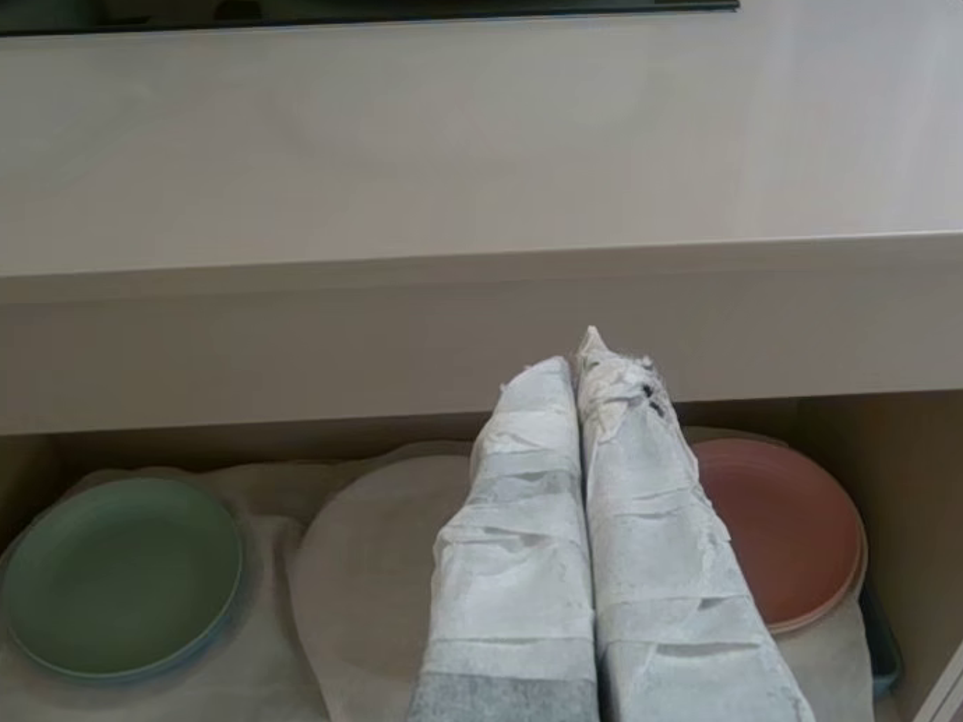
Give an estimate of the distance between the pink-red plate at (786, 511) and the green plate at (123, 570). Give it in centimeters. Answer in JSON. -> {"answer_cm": 56.9}
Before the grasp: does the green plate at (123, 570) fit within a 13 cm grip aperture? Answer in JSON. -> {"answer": false}
